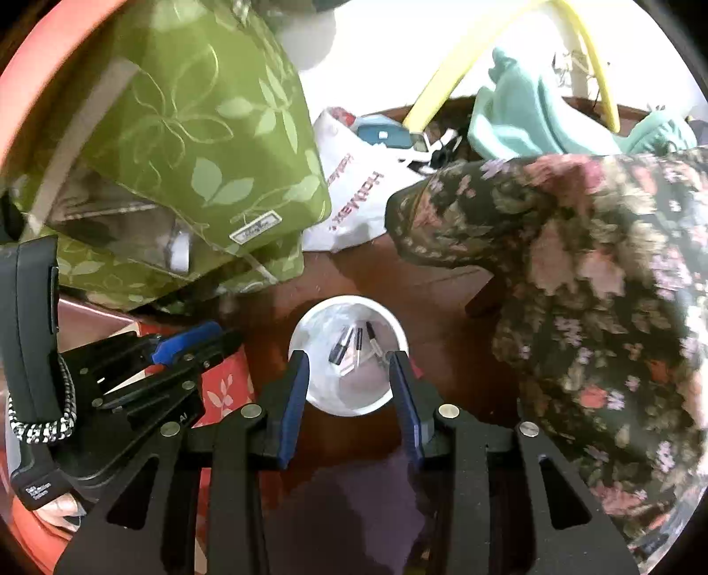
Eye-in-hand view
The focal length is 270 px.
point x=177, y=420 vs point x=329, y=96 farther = Point x=329, y=96
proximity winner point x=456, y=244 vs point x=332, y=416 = Point x=456, y=244
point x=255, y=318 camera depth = 66.7 cm
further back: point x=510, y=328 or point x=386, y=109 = Point x=386, y=109
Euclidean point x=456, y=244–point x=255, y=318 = 54.4 cm
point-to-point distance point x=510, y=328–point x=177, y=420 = 27.4 cm
